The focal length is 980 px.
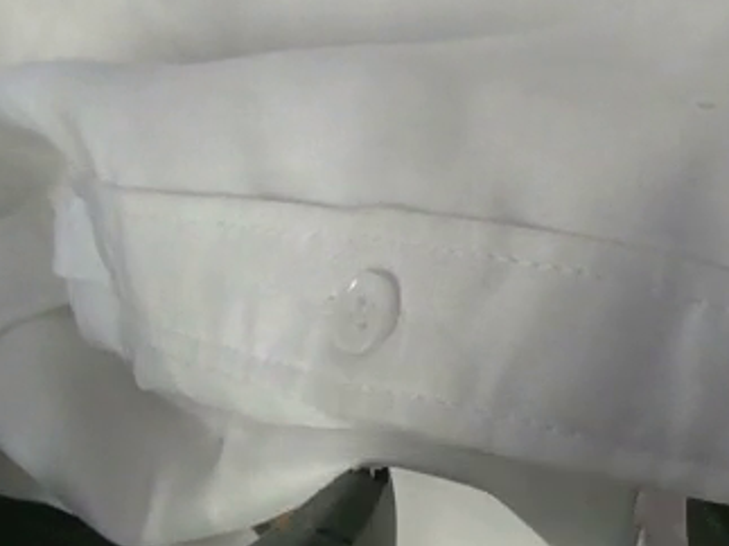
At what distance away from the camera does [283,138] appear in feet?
0.574

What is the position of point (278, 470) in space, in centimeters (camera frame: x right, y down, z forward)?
(-1.6, 3.8, 19.2)

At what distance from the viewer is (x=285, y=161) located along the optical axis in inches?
6.82

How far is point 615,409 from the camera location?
0.135 m

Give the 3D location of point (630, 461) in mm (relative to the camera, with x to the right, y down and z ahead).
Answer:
(38, 27, 134)

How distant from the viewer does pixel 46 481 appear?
0.243 metres

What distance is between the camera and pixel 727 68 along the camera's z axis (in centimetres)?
14.7

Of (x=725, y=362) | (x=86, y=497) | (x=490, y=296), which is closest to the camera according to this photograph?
(x=725, y=362)

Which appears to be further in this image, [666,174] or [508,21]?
[508,21]

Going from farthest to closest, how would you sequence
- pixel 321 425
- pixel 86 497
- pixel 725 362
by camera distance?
1. pixel 86 497
2. pixel 321 425
3. pixel 725 362

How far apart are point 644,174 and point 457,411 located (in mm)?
45

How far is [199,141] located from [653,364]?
9.4cm

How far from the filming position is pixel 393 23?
203 millimetres

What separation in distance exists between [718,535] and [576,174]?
57 millimetres

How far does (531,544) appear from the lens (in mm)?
205

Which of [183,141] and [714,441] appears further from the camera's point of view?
[183,141]

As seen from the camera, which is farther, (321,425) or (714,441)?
(321,425)

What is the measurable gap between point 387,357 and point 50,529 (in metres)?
0.153

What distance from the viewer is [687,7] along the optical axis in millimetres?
160

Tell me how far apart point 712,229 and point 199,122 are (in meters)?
0.097

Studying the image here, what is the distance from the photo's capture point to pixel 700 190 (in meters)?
0.133

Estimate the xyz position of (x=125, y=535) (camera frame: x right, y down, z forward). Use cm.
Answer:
(-5.4, 6.2, 23.8)

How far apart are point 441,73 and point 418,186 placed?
0.022 meters
